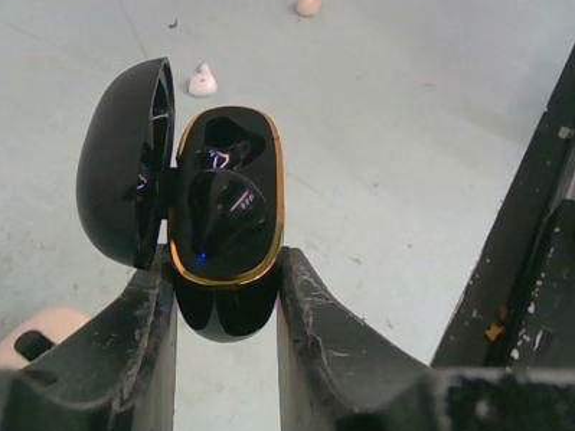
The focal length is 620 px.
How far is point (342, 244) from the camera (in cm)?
33.9
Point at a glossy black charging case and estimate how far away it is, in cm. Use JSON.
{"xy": [216, 195], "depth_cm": 11.8}
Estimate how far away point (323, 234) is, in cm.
34.2
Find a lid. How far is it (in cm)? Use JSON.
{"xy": [124, 188], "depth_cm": 10.9}
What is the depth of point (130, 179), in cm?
11.0
